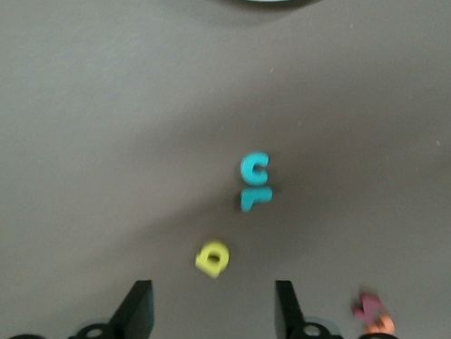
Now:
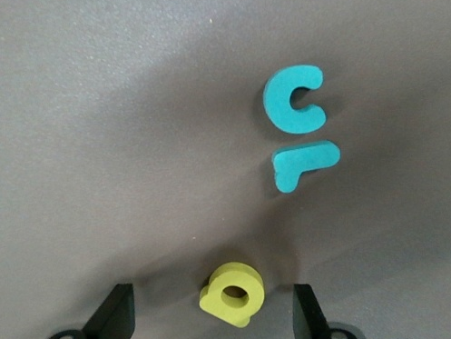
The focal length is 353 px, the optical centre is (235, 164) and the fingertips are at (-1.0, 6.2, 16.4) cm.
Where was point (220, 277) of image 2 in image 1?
[207, 248]
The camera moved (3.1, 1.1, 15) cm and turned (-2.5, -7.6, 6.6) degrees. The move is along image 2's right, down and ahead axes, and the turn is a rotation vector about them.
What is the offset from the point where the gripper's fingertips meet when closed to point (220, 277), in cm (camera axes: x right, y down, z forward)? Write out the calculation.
Match in image 1: (207, 248)
Lens distortion: small
Corrected for the turn = (207, 248) rotated by (2.5, 7.6, -6.6) degrees = (263, 232)
Disparity in y = 232 − 277 = -45 px
Pixels from centre = 232 − 164 = 68 px
Depth = (focal length × move down − pixels from centre × move ahead) ÷ disparity = (353 × 1.1 − 68 × 15) ÷ (-45) = (388.3 − 1020) ÷ (-45) = -631.7 ÷ (-45) = 14.0 cm
Right of the camera = (x − centre x) × depth ÷ focal length = (220 − 235) × 14.0 ÷ 353 = -0.6 cm
Down from the camera = (y − centre y) × depth ÷ focal length = (277 − 164) × 14.0 ÷ 353 = 4.5 cm
From the fingertips = (right, down, depth) − fingertips = (-0.6, 4.5, 14.0) − (-1.0, 6.2, 16.4) = (0.4, -1.7, -2.4) cm
Is that point where the fingertips would close? no
